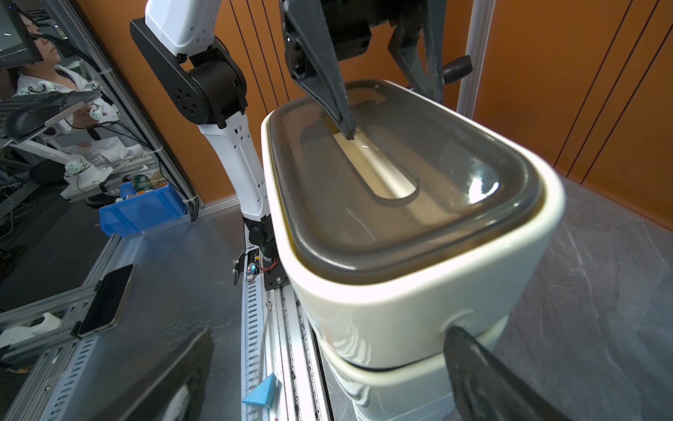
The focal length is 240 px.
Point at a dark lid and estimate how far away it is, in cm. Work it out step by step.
Location: (393, 199)
Edge pixels: (282, 209), (497, 140)
Span in the image = √((497 - 282)² + (209 - 140)²) = 226 px
Real span ≈ 10.3 cm
Distance = focal length × real span / span in the image = 240 × 10.3 / 226 = 10.9 cm
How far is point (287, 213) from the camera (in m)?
0.10
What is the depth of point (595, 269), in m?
0.43
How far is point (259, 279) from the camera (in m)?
0.55
